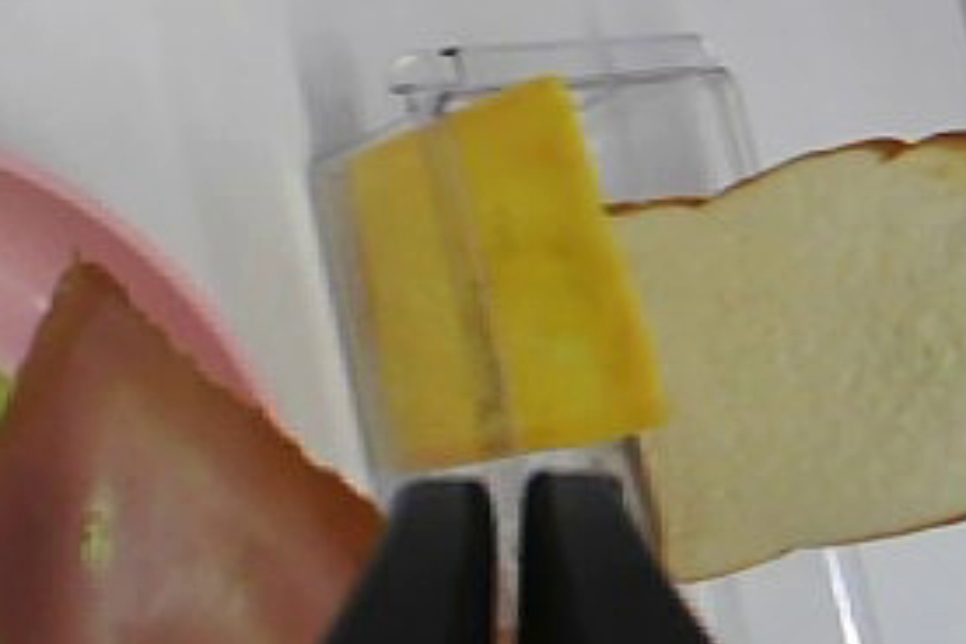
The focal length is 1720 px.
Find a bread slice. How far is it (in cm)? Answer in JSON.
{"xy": [876, 320], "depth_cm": 45.5}
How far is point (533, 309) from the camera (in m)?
0.383
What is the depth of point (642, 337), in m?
0.369
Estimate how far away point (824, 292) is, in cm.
46.2
